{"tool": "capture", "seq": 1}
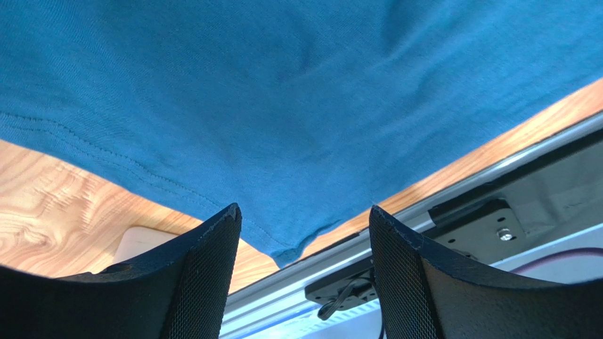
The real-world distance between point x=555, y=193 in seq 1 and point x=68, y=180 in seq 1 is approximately 33 cm.
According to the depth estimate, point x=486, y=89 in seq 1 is 16 cm from the camera.
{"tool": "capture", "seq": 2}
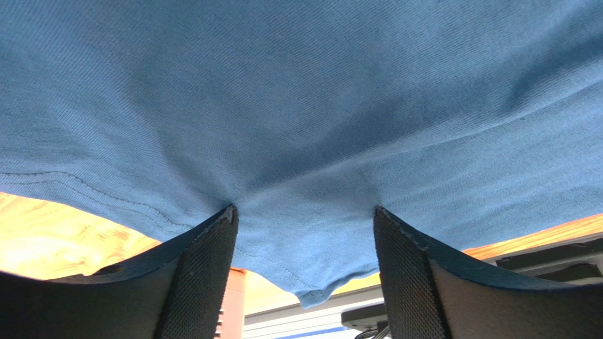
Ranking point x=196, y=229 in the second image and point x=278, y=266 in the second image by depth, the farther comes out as point x=278, y=266 in the second image.
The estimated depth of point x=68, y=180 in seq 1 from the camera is 18 cm.
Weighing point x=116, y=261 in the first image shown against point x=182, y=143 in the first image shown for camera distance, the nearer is point x=182, y=143 in the first image shown.
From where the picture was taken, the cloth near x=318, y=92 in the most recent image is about 10 cm away.
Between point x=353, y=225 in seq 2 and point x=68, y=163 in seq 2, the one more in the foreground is point x=68, y=163 in seq 2.
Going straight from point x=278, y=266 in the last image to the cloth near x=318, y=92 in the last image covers 13 cm.
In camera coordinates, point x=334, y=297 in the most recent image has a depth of 26 cm.
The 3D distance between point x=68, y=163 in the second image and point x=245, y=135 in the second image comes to 7 cm.
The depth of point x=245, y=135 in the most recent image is 11 cm.
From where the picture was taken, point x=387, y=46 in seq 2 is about 9 cm away.
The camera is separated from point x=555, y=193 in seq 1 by 23 cm.
